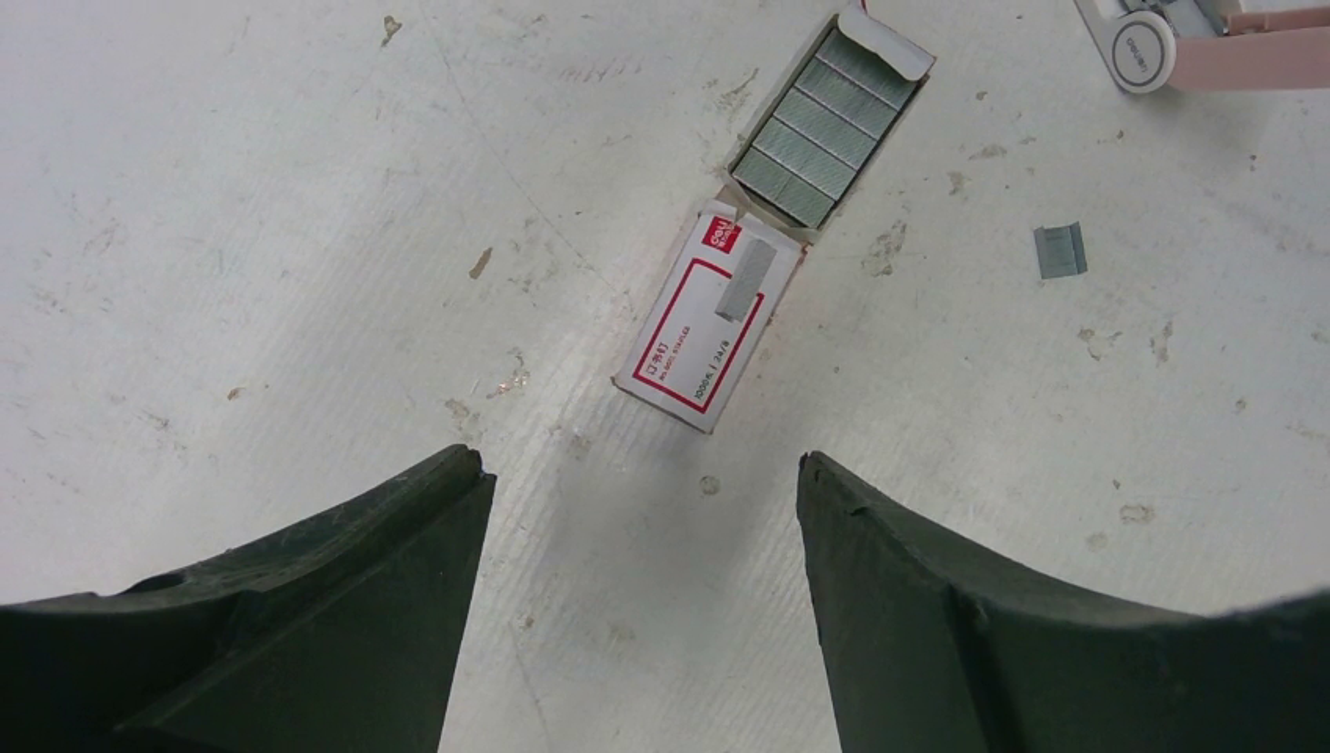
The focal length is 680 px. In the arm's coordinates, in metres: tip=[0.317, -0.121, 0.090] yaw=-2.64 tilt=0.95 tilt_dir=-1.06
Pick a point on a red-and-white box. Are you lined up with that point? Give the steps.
Red-and-white box: pixel (690, 353)
Where the gripper would land if it went straight down: (650, 450)
Offset right in the picture ~ 0.012 m
Offset up in the picture ~ 0.031 m
Picture right, in the arm's axes = (cos(yaw), sin(yaw)) = (cos(-2.64), sin(-2.64)) = (-0.877, -0.481)
Picture up, in the arm's axes = (-sin(yaw), cos(yaw)) = (0.481, -0.877)
Move = offset right * picture right + offset up * picture up = 0.012 * (-0.877, -0.481) + 0.031 * (0.481, -0.877) = (0.004, -0.033) m
Target = tip + move = (0.317, -0.121) + (0.004, -0.033) = (0.321, -0.154) m
Distance to move = sqrt(0.004**2 + (-0.033)**2) = 0.033 m
Lined up (within 0.02 m)? 0.033 >= 0.02, so no
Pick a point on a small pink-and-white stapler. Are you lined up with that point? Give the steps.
Small pink-and-white stapler: pixel (1194, 46)
Where the gripper would land if it went straight down: (650, 450)
Offset right in the picture ~ 0.170 m
Offset up in the picture ~ 0.128 m
Picture right, in the arm's axes = (cos(yaw), sin(yaw)) = (cos(-2.64), sin(-2.64)) = (-0.877, -0.481)
Picture up, in the arm's axes = (-sin(yaw), cos(yaw)) = (0.481, -0.877)
Move = offset right * picture right + offset up * picture up = 0.170 * (-0.877, -0.481) + 0.128 * (0.481, -0.877) = (-0.088, -0.194) m
Target = tip + move = (0.317, -0.121) + (-0.088, -0.194) = (0.229, -0.315) m
Distance to move = sqrt((-0.088)**2 + (-0.194)**2) = 0.213 m
Lined up (within 0.02 m)? 0.213 >= 0.02, so no
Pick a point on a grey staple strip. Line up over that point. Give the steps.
Grey staple strip: pixel (759, 254)
Where the gripper would land if it went straight down: (650, 450)
Offset right in the picture ~ 0.034 m
Offset up in the picture ~ 0.062 m
Picture right, in the arm's axes = (cos(yaw), sin(yaw)) = (cos(-2.64), sin(-2.64)) = (-0.877, -0.481)
Picture up, in the arm's axes = (-sin(yaw), cos(yaw)) = (0.481, -0.877)
Move = offset right * picture right + offset up * picture up = 0.034 * (-0.877, -0.481) + 0.062 * (0.481, -0.877) = (0.000, -0.071) m
Target = tip + move = (0.317, -0.121) + (0.000, -0.071) = (0.317, -0.192) m
Distance to move = sqrt(0.000**2 + (-0.071)**2) = 0.071 m
Lined up already (within 0.02 m)? 0.071 >= 0.02, so no
